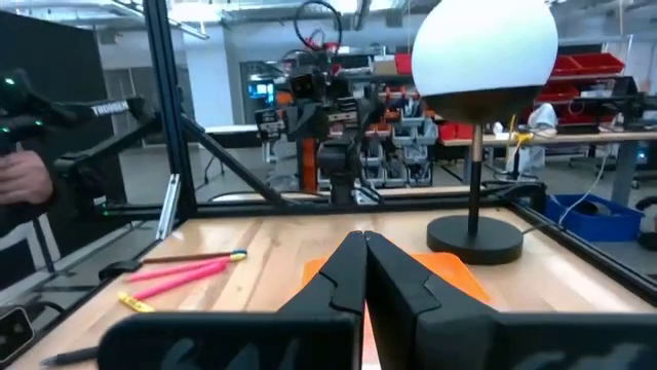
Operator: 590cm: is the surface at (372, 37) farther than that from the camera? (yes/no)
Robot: no
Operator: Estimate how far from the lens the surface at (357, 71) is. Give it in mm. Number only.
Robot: 2059
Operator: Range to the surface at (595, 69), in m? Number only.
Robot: 3.180
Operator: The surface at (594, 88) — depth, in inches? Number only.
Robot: 123.8
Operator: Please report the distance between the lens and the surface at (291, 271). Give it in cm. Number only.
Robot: 51.2
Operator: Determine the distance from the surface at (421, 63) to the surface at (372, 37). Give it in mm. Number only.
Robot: 4099
